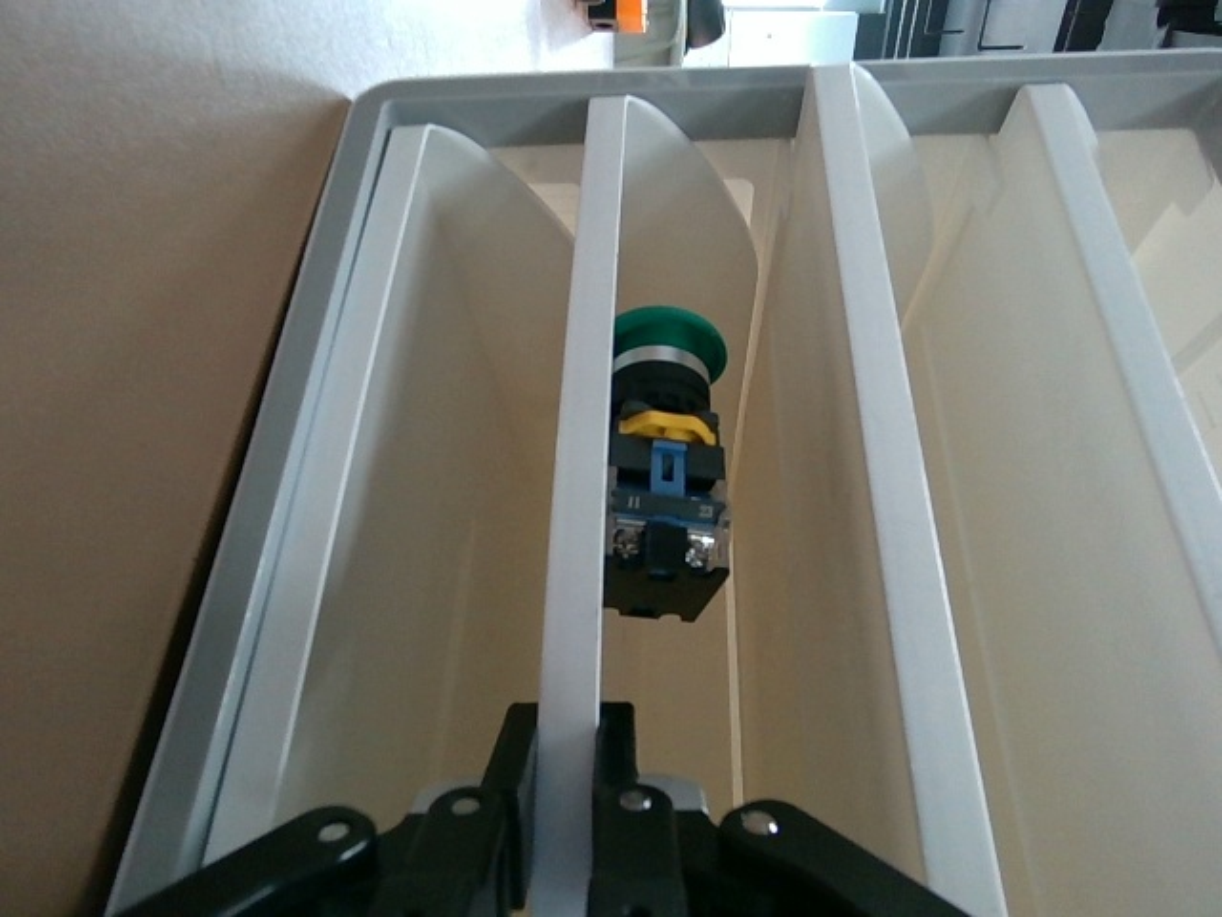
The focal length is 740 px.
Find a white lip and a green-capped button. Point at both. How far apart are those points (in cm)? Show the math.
White lip: pixel (577, 383), depth ≈ 18.1 cm
Green-capped button: pixel (667, 480), depth ≈ 17.9 cm
Gap across the image ≈ 3.2 cm
Depth gap = 18.1 − 17.9 = 0.2 cm
Total distance = √(gap across the image² + depth gap²) = √(3.2² + 0.2²) = 3.2 cm
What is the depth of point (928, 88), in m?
0.24
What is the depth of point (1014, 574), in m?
0.22
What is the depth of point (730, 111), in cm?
24.4
